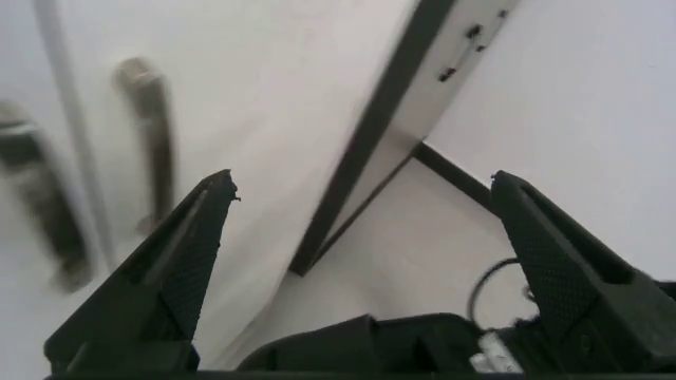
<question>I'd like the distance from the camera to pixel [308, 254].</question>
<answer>Around 83.9 cm.</answer>
